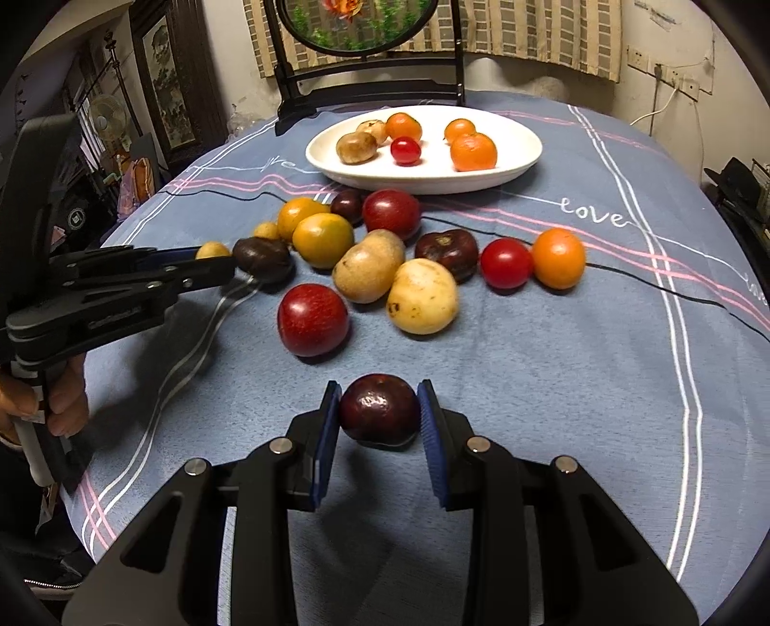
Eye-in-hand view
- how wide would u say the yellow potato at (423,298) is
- about 3.5cm
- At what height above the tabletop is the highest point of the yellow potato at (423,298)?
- about 3.1cm
